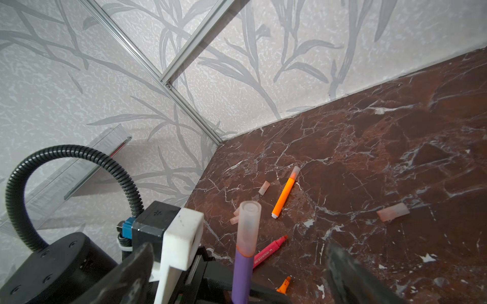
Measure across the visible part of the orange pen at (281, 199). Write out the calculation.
Actual size ≈ 13.4 cm
Opposite edges: (273, 218), (297, 166)
Size in the image = √((297 - 273)² + (218 - 166)²) = 57 px
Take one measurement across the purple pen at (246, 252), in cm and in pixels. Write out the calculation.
Actual size ≈ 1.4 cm
Opposite edges: (235, 251), (254, 253)
Size in the image = √((254 - 235)² + (253 - 251)²) = 19 px
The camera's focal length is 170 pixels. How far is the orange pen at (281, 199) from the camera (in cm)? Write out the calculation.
Depth = focal length × actual size / size in the image = 170 × 13.4 / 57 = 40.0 cm
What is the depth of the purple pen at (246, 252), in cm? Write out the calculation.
Depth = focal length × actual size / size in the image = 170 × 1.4 / 19 = 12.5 cm
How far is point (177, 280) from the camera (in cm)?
15.6
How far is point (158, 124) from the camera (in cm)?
77.5
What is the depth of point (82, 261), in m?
0.144
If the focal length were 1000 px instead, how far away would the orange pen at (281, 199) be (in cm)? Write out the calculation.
Depth = focal length × actual size / size in the image = 1000 × 13.4 / 57 = 235.1 cm
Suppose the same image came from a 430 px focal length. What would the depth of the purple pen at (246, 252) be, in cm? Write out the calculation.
Depth = focal length × actual size / size in the image = 430 × 1.4 / 19 = 31.7 cm
